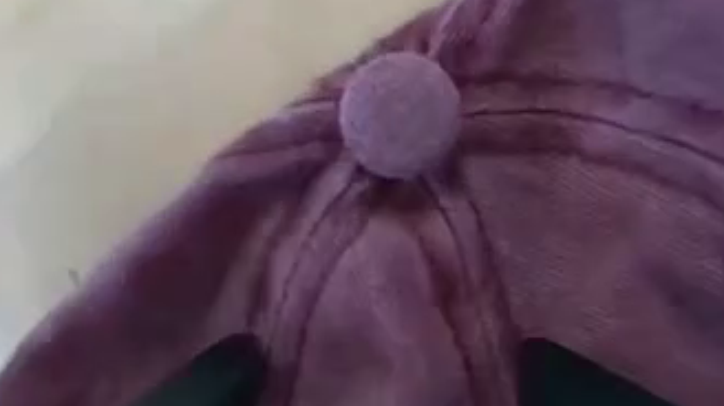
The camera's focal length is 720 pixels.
Report the distance the top button lies ahead of the fingertips along the gripper's heading. Tell me briefly.
7 millimetres along the approach axis.
What is the up/down distance the TCP must travel in the tool frame to align with the top button? Tell me briefly.
Moving 39 millimetres up aligns it.
